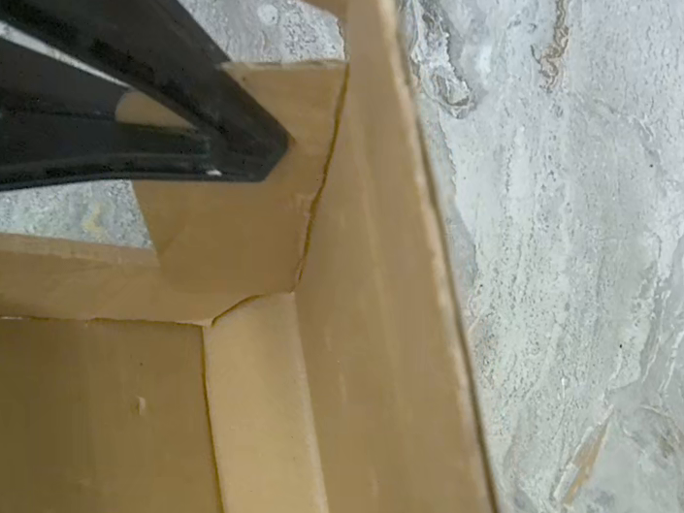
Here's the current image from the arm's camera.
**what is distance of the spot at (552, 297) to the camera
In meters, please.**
Around 0.331 meters.

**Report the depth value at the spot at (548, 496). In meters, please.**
0.300 meters, roughly.

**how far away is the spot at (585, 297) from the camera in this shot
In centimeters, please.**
33.4 centimeters from the camera.

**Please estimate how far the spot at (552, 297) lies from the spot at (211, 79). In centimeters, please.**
That's roughly 24.1 centimeters.

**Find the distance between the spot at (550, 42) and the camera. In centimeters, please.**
Somewhere near 37.7 centimeters.

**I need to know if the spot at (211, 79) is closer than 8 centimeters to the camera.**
no

